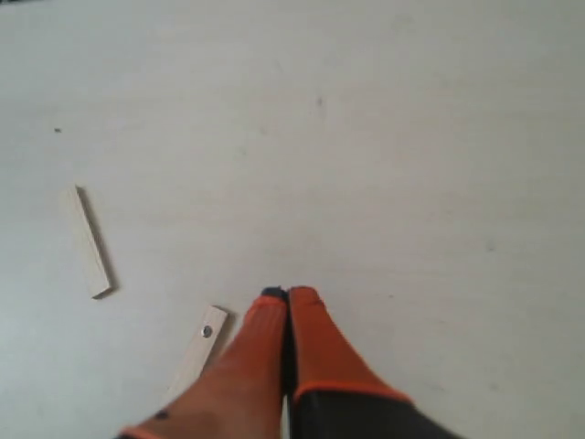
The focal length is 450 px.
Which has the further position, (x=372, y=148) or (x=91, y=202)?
(x=91, y=202)

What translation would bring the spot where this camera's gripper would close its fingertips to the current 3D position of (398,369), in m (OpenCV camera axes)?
(0.071, 0.079, 0.177)

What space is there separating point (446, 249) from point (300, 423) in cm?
26.2

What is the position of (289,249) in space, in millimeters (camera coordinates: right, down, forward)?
(-1, 37, 343)

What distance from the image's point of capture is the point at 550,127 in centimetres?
33.9

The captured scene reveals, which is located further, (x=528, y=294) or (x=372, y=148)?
(x=372, y=148)

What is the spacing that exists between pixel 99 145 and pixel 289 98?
181 mm

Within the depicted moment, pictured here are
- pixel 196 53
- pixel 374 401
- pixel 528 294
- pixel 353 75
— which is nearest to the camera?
pixel 374 401

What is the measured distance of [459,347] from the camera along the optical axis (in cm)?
29.5

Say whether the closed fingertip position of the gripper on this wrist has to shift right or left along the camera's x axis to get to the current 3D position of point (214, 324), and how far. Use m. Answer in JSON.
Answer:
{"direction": "left", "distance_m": 0.056}

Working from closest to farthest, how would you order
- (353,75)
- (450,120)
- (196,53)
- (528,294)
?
1. (528,294)
2. (450,120)
3. (353,75)
4. (196,53)

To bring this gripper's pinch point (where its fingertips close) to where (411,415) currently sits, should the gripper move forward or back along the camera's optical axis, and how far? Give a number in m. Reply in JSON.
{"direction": "back", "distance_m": 0.055}

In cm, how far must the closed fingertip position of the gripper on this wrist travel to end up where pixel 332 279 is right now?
21.2

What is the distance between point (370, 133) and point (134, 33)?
272 millimetres

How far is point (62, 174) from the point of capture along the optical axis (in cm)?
41.3

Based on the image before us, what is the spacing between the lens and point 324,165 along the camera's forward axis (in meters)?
0.36

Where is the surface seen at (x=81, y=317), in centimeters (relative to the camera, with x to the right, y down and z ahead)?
(-16.4, 9.2, 35.6)

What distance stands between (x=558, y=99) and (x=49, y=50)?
0.48 m

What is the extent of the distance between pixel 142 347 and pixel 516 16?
40.4 centimetres

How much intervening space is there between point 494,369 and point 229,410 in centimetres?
27.2

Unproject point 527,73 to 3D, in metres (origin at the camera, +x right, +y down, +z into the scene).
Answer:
(0.188, -0.101, 0.361)

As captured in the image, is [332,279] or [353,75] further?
[353,75]

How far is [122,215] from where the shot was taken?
0.38 m

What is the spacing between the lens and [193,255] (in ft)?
1.17

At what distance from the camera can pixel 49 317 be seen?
36.1 cm

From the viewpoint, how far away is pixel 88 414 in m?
0.33

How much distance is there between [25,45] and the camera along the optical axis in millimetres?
493
